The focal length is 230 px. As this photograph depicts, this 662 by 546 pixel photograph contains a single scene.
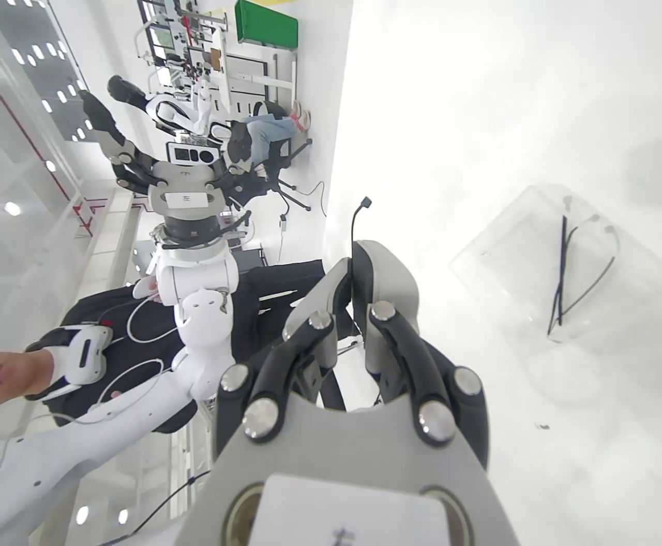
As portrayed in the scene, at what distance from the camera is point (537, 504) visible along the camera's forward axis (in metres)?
0.219

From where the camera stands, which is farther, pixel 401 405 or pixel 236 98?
pixel 236 98

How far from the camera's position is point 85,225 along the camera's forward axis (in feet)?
16.011

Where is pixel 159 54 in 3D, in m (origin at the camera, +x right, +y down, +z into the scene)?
(-3.956, -4.155, 4.752)

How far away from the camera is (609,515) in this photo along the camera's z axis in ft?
0.564

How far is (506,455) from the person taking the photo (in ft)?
0.789

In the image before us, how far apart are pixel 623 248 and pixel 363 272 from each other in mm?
175

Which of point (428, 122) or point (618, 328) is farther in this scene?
point (428, 122)

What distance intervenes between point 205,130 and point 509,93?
8.899 feet

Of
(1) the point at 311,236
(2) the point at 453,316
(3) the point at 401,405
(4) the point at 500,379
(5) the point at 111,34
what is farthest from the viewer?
(5) the point at 111,34

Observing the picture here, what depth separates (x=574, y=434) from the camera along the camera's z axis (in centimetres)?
18.7

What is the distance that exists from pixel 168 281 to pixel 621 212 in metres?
0.496

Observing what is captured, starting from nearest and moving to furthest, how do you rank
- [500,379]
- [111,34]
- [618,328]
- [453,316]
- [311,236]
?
[618,328]
[500,379]
[453,316]
[311,236]
[111,34]

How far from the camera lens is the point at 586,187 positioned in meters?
0.159

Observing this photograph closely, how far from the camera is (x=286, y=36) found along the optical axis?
1.965m

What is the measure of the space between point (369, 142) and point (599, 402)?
1.218 feet

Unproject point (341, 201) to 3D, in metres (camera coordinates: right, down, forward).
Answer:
(-0.018, -0.106, 0.461)

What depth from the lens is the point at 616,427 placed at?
0.164 meters

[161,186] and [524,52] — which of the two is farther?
[161,186]

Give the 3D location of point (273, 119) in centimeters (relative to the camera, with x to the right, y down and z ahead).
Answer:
(-78.9, -139.8, 235.9)

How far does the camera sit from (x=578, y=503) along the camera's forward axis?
0.190 metres

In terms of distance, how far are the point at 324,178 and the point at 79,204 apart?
6.470m

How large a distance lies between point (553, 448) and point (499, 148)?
26.8 centimetres
